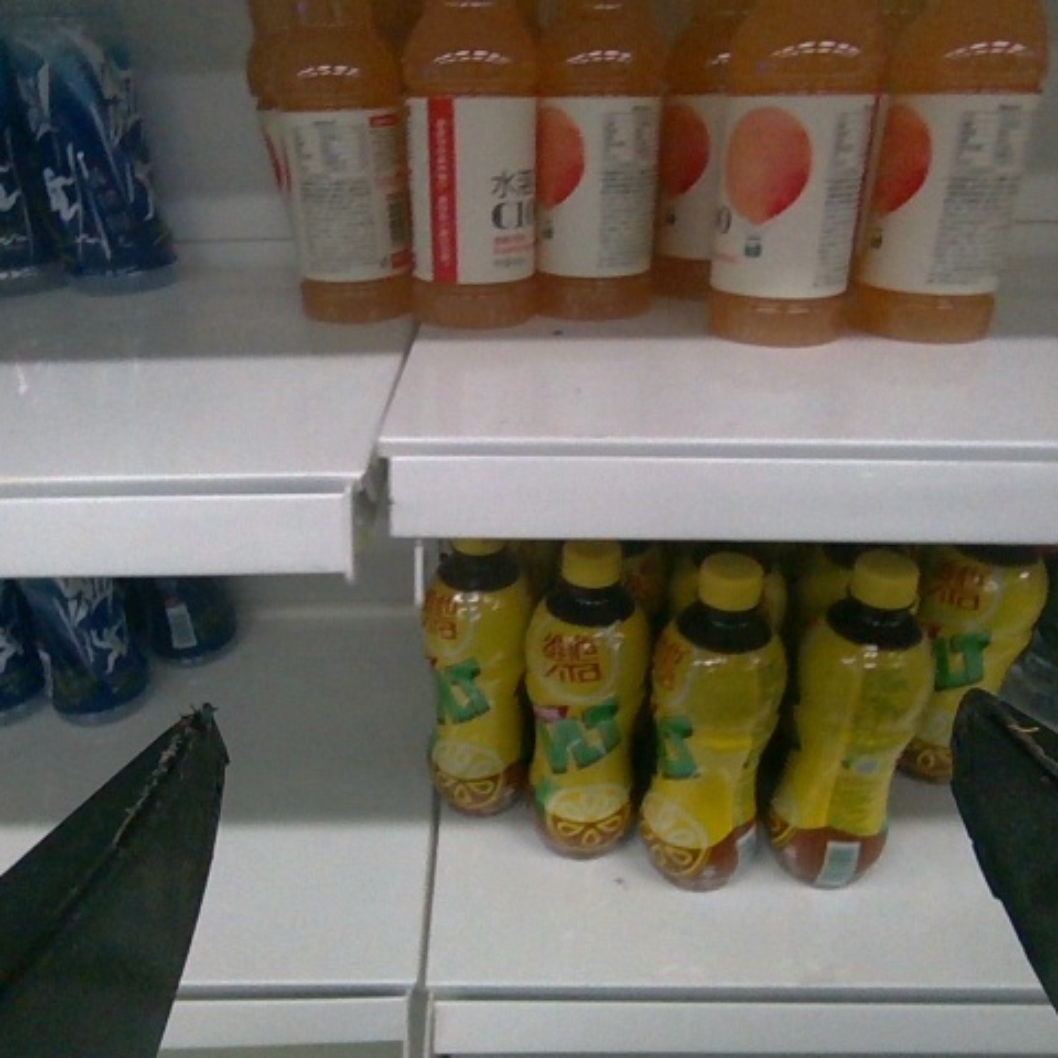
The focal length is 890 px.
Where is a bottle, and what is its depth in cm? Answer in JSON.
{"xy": [970, 60], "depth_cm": 36.2}
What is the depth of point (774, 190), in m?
0.38
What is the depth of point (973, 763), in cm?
9.7
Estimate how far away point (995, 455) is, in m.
0.31
